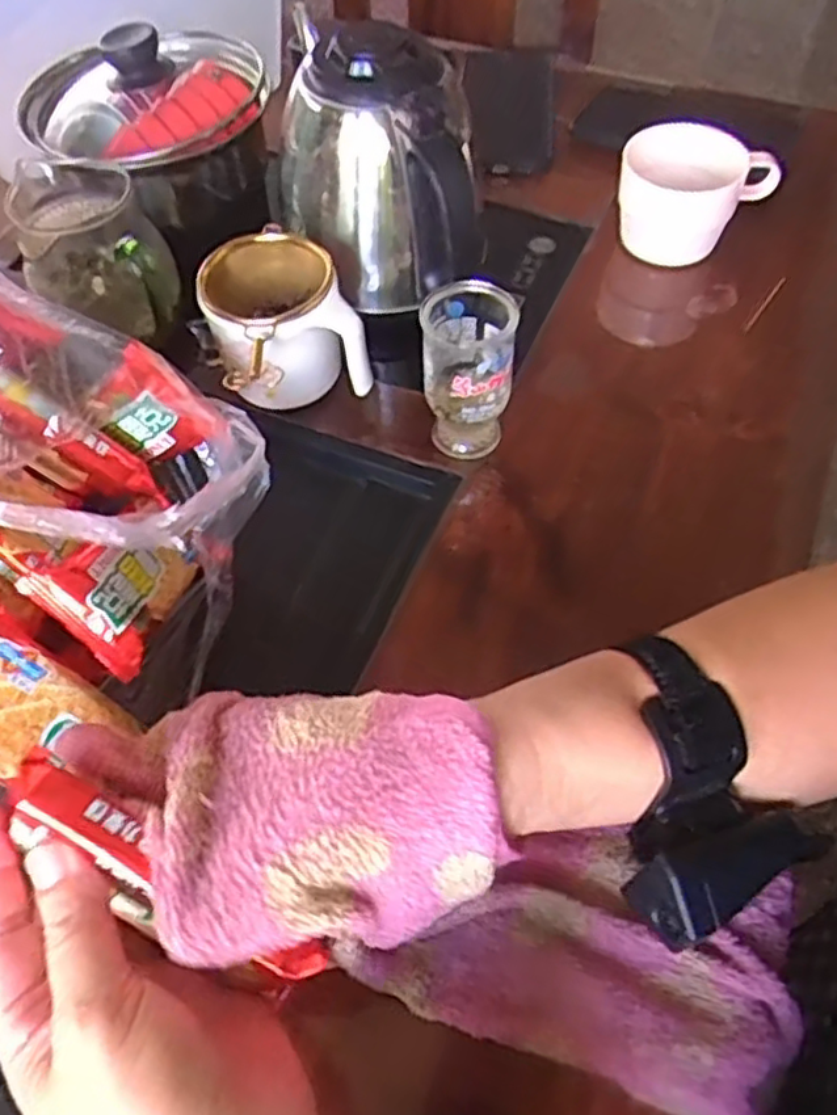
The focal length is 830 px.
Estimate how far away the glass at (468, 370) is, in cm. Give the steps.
Opposite edges: (468, 279), (468, 461)
Real size: about 10.0 cm
Apparent size = 461 - 279 = 182 px
Depth = focal length * real size / apparent size = 830 * 10.0 / 182 = 45.6 cm
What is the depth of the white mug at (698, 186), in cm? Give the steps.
Opposite edges: (618, 178), (782, 178)
Real size: about 11.4 cm
Apparent size = 782 - 618 = 164 px
Depth = focal length * real size / apparent size = 830 * 11.4 / 164 = 57.7 cm
